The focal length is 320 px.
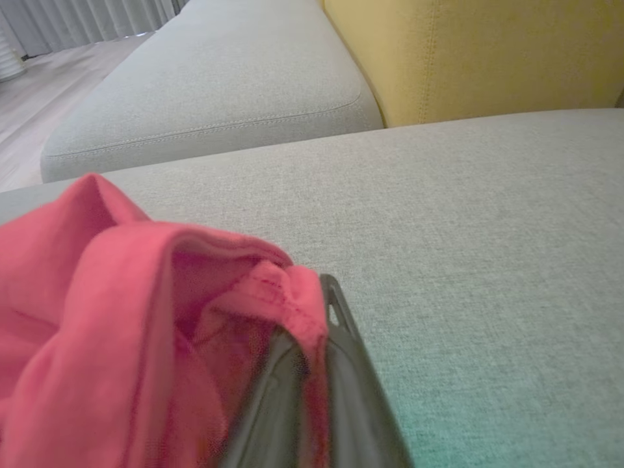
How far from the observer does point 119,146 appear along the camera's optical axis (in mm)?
485

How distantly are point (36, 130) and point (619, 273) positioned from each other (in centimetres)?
216.3

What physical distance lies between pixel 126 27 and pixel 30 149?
2373mm

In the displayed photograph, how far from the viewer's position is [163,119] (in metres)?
0.49

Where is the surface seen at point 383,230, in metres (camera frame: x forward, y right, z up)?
(0.202, 0.045, 0.002)

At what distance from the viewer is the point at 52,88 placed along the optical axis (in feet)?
7.00

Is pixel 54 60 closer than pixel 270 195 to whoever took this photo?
No

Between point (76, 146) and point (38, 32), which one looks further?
point (38, 32)

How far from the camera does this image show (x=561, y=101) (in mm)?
424

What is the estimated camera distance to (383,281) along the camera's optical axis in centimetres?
17.2

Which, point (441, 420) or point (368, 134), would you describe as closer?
point (441, 420)

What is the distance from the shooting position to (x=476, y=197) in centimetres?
21.8

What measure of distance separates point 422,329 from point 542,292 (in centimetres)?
6.6

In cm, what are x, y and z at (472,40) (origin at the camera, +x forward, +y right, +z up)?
(37.7, 18.3, 22.1)

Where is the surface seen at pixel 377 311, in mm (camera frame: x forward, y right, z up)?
(159, 33, -39)

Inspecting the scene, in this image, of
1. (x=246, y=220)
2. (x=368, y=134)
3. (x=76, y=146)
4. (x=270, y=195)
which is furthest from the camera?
(x=76, y=146)

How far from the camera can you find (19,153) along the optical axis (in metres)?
1.41

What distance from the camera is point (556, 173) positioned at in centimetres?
23.3

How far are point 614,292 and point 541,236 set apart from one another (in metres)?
0.05

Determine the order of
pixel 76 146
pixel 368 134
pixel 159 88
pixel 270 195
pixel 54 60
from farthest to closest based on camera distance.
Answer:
pixel 54 60
pixel 159 88
pixel 76 146
pixel 368 134
pixel 270 195

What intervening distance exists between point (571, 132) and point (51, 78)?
10.305 feet

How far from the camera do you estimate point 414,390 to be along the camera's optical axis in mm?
130

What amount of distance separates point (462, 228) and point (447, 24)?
0.980 ft
